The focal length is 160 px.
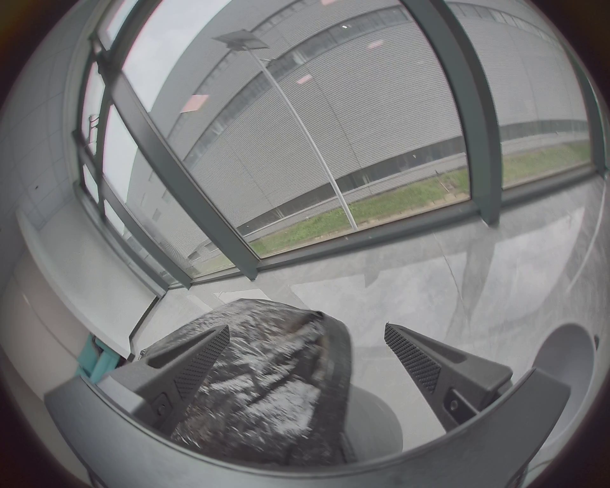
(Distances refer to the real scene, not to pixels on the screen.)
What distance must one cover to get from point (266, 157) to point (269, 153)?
0.027 m

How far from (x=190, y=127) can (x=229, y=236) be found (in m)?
0.723

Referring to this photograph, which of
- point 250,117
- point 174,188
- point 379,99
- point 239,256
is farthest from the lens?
point 239,256

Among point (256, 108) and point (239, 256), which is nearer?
point (256, 108)

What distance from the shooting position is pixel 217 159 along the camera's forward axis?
766mm

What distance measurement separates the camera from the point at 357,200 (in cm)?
75.8

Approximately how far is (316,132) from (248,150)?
0.341 metres

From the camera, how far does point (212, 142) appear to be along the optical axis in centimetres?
70.4

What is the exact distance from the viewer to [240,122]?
0.617m

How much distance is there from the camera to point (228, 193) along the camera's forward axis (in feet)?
2.953

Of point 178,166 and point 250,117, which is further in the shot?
point 178,166

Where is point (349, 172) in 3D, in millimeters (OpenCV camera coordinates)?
(199, -319, 679)

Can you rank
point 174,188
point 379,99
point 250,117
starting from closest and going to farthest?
point 379,99 < point 250,117 < point 174,188

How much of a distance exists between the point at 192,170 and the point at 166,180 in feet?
0.573

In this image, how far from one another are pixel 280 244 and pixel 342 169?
599 mm

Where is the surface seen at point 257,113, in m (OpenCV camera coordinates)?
(-0.209, -0.575, 0.585)

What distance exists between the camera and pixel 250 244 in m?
1.134

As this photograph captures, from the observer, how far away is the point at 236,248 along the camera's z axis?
1.109m

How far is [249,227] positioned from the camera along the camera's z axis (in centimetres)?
103.5

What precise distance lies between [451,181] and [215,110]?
1.151 metres

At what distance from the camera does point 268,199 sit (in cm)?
86.8

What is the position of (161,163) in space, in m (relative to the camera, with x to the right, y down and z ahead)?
(-0.856, -0.485, 0.725)

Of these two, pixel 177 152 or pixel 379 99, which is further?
pixel 177 152
